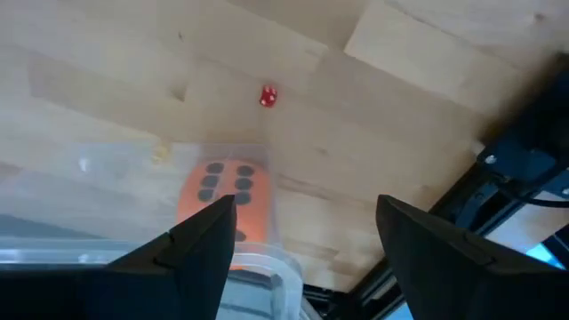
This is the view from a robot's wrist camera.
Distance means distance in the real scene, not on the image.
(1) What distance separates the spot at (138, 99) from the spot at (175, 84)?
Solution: 1.6 in
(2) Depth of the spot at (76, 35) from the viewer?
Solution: 9.1 in
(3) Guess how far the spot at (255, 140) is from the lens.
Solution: 11.4 in
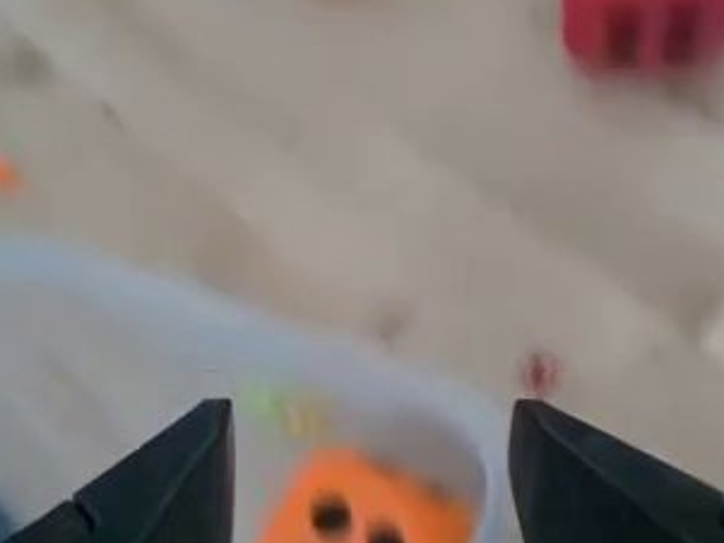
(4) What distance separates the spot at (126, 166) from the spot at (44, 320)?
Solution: 4.5 in
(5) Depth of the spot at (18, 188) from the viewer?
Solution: 20.9 in
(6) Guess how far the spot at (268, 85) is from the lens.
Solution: 19.4 in
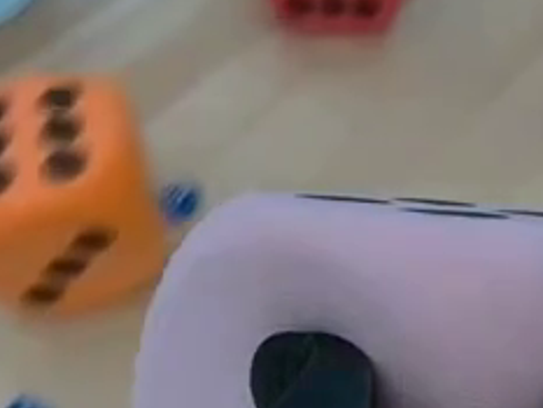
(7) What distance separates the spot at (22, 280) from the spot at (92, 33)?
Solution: 7.2 in
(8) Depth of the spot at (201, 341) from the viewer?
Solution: 4.8 in
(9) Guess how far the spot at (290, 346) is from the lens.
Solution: 4.3 in
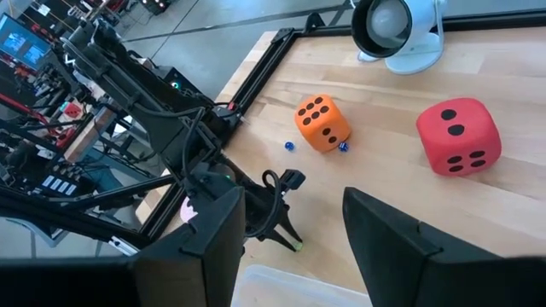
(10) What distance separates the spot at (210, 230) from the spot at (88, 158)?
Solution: 84.8 in
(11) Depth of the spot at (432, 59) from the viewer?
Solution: 20.4 in
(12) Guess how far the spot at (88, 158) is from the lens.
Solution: 72.7 in
